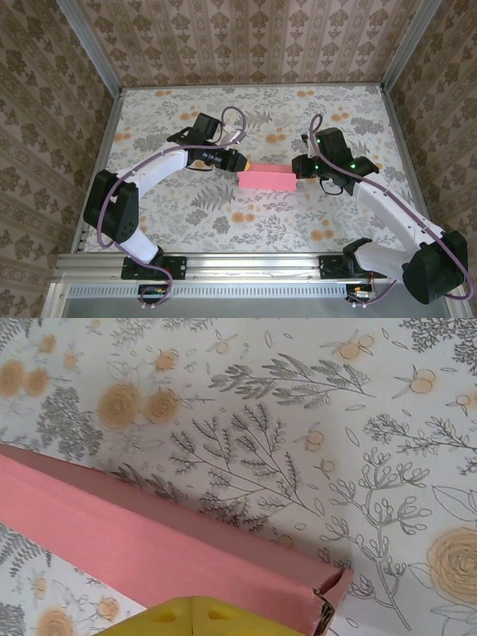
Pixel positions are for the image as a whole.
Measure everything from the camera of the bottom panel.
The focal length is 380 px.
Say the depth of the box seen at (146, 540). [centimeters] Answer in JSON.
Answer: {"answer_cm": 13.2}
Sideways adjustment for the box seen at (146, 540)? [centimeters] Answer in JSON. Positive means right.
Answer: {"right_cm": -1.5}
